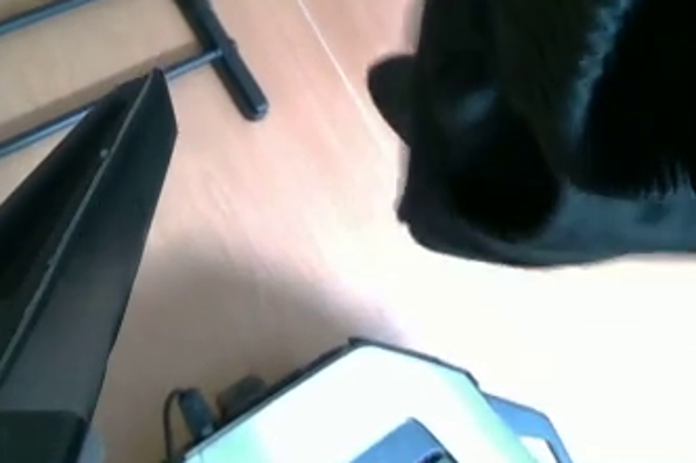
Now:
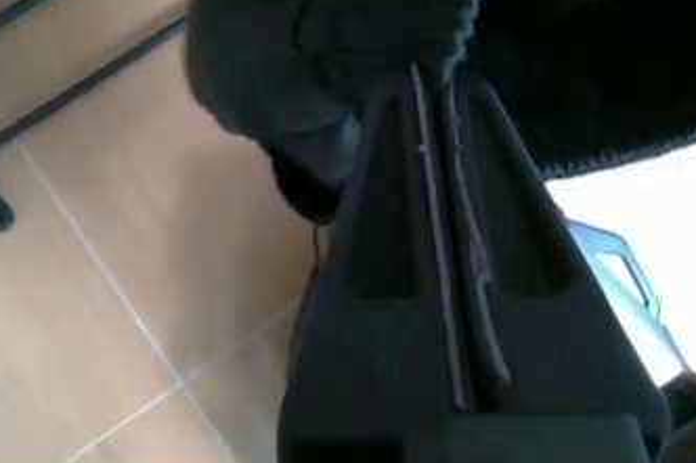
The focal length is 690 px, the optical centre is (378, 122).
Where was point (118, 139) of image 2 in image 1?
out of view
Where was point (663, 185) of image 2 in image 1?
[570, 356]
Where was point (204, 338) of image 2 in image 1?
out of view
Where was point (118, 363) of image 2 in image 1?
out of view
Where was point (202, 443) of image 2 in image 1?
out of view
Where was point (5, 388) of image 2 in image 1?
out of view
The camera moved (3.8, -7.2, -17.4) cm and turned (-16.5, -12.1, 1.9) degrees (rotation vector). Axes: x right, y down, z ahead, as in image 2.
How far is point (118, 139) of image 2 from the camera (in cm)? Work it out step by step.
Match in image 1: out of view, so can't triangulate
Depth ≈ 116.7 cm
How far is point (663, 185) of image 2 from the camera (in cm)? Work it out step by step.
Match in image 1: (570, 356)
Lens distortion: small
Without the rotation = (570, 356) rotated by (16.5, 12.1, -1.9) degrees = (729, 150)
Parallax in x = 729 − 663 = 66 px
Pixels from centre = 729 − 378 = 351 px
Depth = (focal length × move right − pixels from centre × move ahead) ÷ parallax = (690 × 3.8 − 351 × (-17.4)) ÷ 66 = (2622 − (-6107.4)) ÷ 66 = 8729.4 ÷ 66 = 132.3 cm
